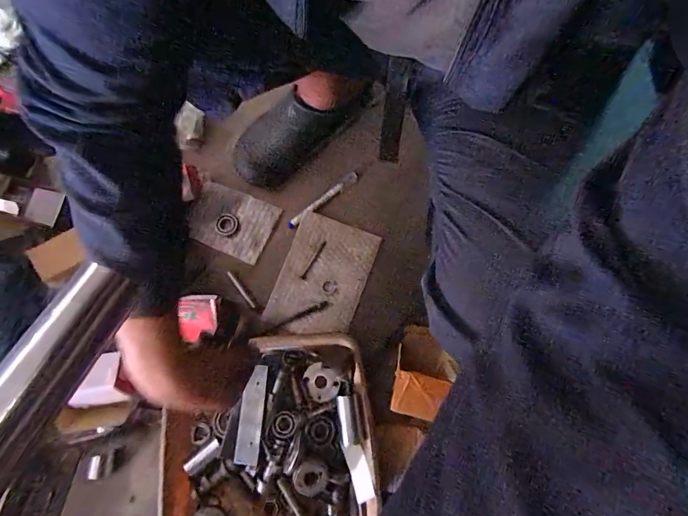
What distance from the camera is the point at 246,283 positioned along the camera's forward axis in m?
0.60

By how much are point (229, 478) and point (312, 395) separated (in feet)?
0.51

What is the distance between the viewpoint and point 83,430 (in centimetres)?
51.8

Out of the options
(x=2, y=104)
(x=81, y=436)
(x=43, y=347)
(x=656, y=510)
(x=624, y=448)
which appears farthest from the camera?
(x=2, y=104)

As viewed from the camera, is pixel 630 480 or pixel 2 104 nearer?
pixel 630 480

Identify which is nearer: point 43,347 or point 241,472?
point 43,347

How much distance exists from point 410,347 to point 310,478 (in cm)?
21.8

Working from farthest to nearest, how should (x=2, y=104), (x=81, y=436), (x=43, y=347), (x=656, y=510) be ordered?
(x=2, y=104), (x=81, y=436), (x=656, y=510), (x=43, y=347)

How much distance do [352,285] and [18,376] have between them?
1.569ft

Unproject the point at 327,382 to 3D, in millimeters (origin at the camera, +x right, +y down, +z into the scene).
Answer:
(-23, 178, 539)

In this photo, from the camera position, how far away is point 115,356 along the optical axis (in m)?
0.52

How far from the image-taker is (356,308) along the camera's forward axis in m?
0.58

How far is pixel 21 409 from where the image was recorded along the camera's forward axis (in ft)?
0.42

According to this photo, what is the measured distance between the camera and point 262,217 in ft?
2.05

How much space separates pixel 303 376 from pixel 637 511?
0.42 meters

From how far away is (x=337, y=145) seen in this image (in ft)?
2.05

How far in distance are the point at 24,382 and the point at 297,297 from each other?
460mm

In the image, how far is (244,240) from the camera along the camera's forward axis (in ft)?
2.02

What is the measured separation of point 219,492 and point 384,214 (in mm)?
465

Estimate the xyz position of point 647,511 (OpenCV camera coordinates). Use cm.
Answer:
(33.8, 28.3, 42.1)

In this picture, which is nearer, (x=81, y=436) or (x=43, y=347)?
(x=43, y=347)

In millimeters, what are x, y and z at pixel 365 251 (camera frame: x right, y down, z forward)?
(35, -11, 600)

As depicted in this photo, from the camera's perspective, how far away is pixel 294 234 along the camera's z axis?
0.61m
